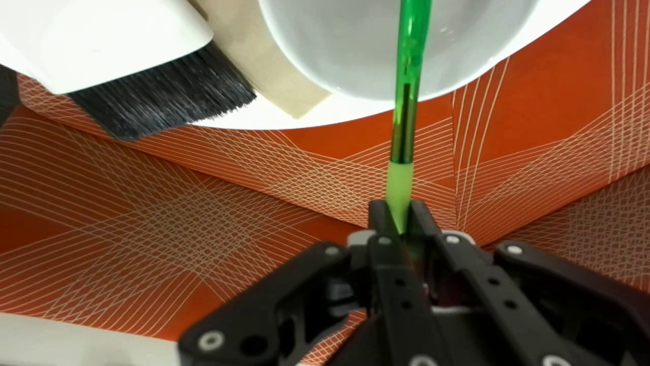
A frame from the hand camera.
In terms of distance from the camera, does the point at <257, 216> exceed the green pen at <407, 77>? Yes
Distance from the point at <34, 162> to the green pen at <407, 77>, in inches? 31.3 in
Is the point at <436, 281> nearer the camera than the point at <5, 281>, or is it the reverse? The point at <436, 281>
What is the distance between the camera and the point at <249, 173>, in inches? 33.8 in
Now determine: the point at <34, 162> or the point at <160, 80>, which is farther from the camera? The point at <34, 162>
What is the true 3D distance from the point at <558, 151> to the point at <160, 80>, in inches? 30.6 in
How far is the point at <5, 281> away from the point at <257, 216>, in inches? 18.1 in
Range to the point at <558, 151>, in inches? 30.4 in
